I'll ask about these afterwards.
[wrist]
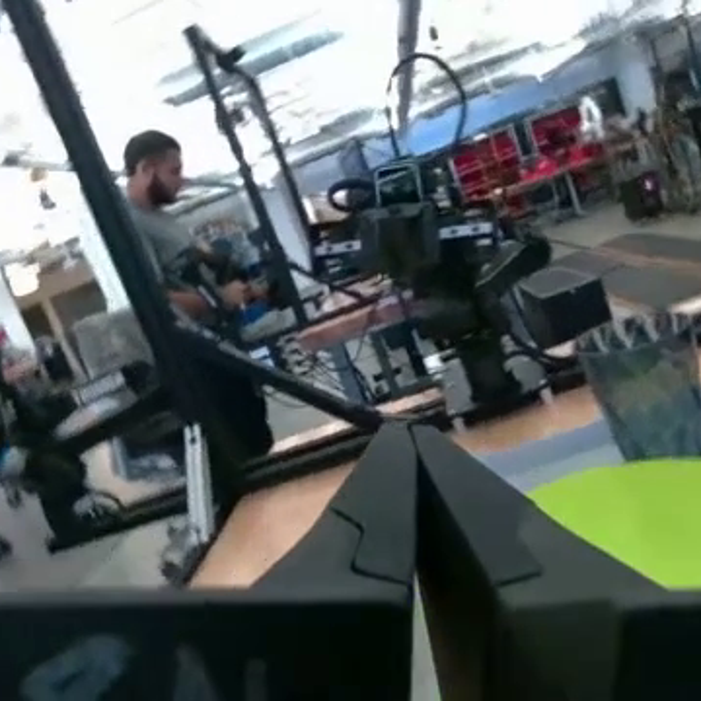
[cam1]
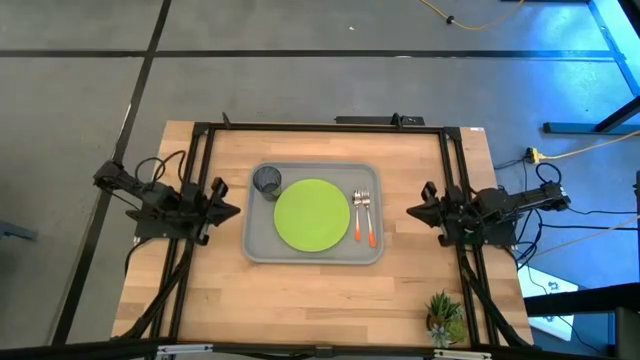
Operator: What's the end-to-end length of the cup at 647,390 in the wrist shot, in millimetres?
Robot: 116 millimeters
